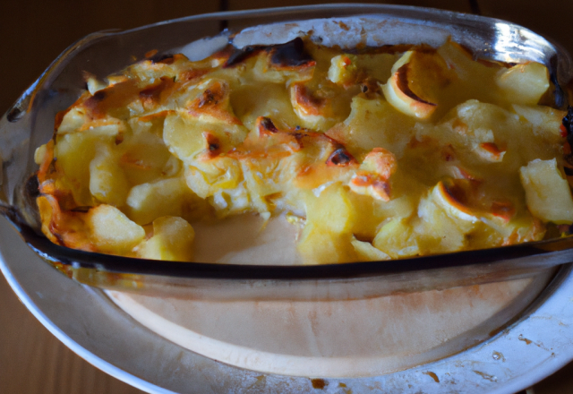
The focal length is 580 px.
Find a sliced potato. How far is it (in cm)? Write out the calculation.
Location: (169, 241)
Endpoints: (137, 251), (194, 232)
Size in pixels = √((194 − 137)² + (251 − 232)²) = 60 px
Real size ≈ 3.4 cm
Distance from the camera = focal length × real size / size in pixels = 580 × 3.4 / 60 = 32.9 cm
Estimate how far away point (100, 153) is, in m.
0.337
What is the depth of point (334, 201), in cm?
31.7
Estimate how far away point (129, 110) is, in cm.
35.0
